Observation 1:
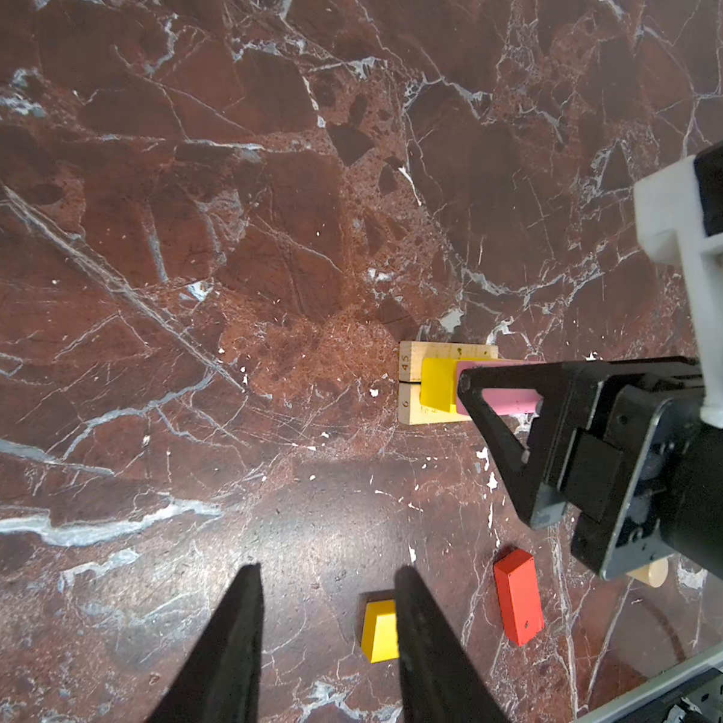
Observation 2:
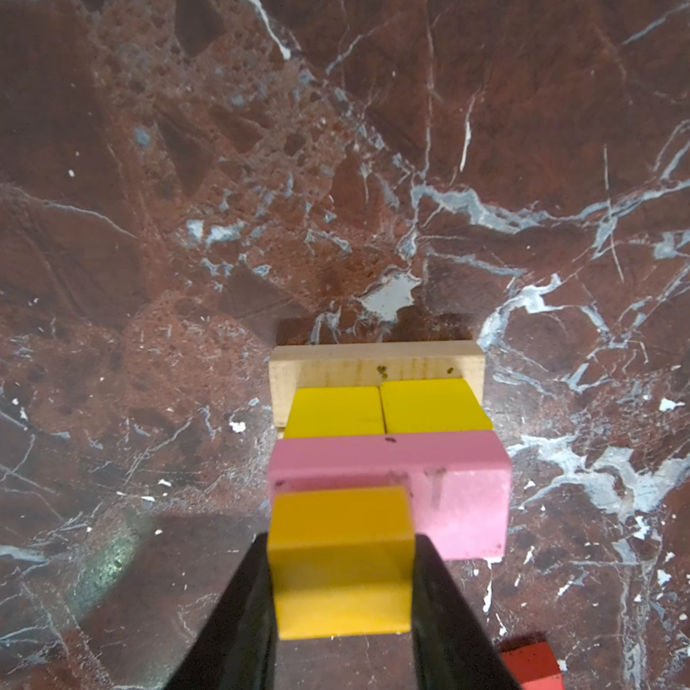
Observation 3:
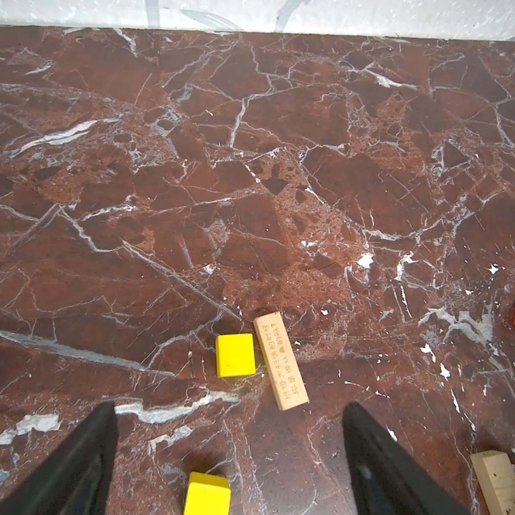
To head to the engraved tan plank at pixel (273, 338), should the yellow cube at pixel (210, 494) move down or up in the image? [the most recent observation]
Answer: up
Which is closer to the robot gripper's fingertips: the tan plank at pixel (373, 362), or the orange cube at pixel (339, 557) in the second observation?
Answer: orange cube
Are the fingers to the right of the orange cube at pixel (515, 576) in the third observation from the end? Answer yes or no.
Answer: No
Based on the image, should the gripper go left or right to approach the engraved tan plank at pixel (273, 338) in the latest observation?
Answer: right
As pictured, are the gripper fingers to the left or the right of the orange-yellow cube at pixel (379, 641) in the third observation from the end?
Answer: left
